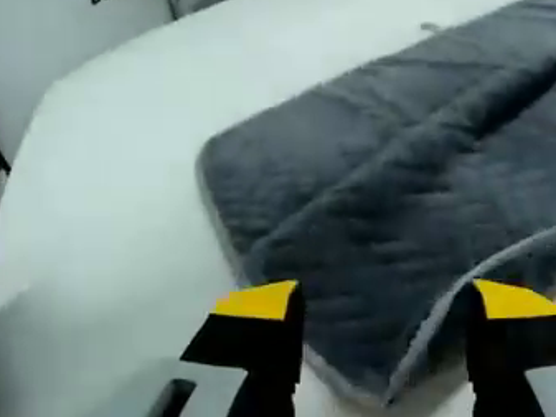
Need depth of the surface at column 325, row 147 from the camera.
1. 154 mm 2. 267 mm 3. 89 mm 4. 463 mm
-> 2
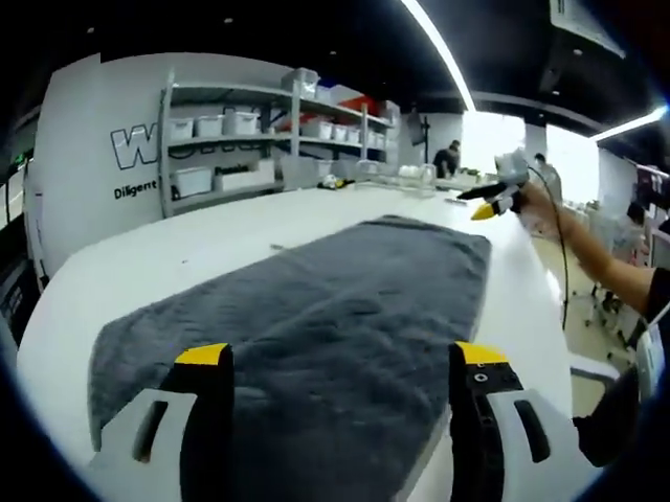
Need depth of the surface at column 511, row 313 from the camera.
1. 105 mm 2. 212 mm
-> 2
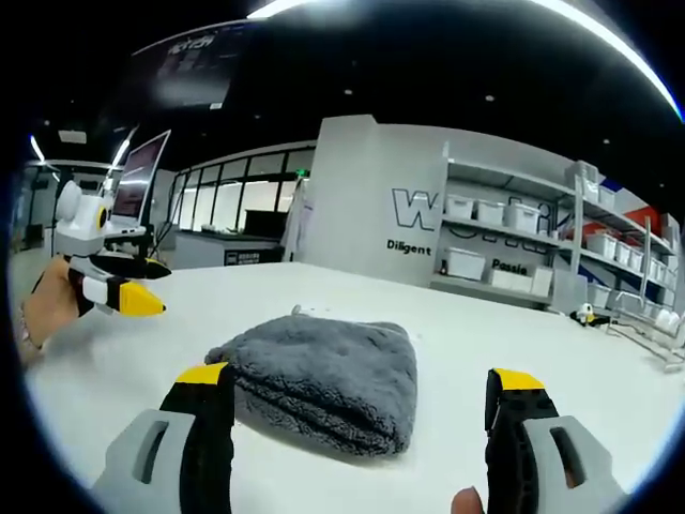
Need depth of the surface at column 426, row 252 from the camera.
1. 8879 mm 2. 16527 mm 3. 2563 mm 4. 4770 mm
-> 3
